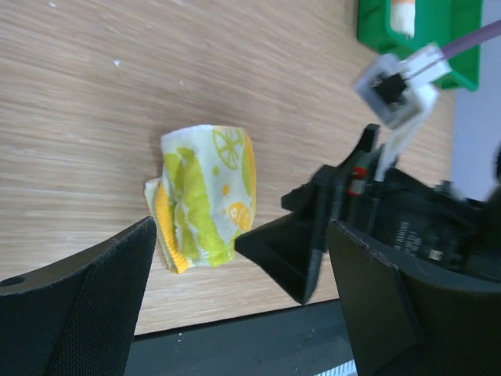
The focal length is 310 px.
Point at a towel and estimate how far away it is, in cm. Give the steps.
Pixel: (200, 201)
Edge pixels: (190, 126), (216, 266)
Apparent span = √((216 - 190)² + (266 - 126)²) = 142 px
Actual span ≈ 13.2 cm
Distance from the camera = focal length · actual span / apparent span = 310 · 13.2 / 142 = 28.8 cm
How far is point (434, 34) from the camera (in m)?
0.663
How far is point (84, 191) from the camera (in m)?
0.277
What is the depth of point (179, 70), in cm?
32.8
